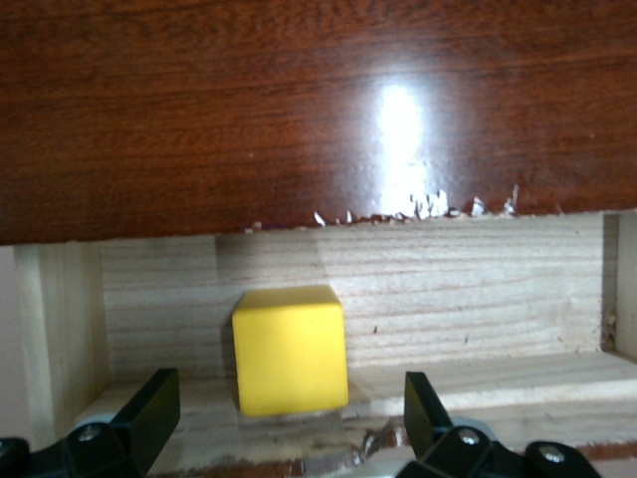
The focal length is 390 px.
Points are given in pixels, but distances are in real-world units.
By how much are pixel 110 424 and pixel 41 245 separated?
0.094m

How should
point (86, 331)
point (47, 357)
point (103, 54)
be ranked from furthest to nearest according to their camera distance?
1. point (86, 331)
2. point (47, 357)
3. point (103, 54)

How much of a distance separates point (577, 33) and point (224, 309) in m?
0.199

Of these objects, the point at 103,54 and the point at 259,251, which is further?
the point at 259,251

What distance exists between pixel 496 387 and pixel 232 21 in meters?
0.201

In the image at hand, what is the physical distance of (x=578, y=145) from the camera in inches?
5.32

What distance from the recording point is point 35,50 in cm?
12.3

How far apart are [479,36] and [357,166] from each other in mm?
62

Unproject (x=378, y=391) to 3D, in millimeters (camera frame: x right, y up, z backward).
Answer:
(29, -77, -195)

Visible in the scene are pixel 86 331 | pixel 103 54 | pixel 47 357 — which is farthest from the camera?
pixel 86 331

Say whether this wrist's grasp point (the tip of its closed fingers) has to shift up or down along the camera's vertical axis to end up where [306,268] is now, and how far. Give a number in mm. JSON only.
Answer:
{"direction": "up", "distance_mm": 44}

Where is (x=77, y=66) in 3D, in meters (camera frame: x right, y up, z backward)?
(-0.079, 0.056, -0.123)

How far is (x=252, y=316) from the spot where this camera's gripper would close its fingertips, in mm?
34

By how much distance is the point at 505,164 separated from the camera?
13.3 cm

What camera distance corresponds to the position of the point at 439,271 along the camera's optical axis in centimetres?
22.4

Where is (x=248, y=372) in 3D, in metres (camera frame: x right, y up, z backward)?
(-0.033, -0.059, -0.172)

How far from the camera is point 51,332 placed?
0.552 ft

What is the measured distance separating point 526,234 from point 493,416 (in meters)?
0.106

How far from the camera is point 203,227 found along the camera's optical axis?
0.126m

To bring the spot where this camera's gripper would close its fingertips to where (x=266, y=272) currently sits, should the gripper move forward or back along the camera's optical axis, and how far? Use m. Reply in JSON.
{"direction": "forward", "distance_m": 0.052}

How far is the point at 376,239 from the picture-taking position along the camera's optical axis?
0.722 feet

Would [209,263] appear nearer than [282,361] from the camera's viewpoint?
No

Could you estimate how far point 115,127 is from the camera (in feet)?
0.406

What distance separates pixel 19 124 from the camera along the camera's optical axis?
4.86 inches

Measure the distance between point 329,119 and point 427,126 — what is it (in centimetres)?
3.3

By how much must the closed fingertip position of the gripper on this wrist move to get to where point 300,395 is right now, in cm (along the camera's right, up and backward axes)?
(0.1, -1.0, -0.9)
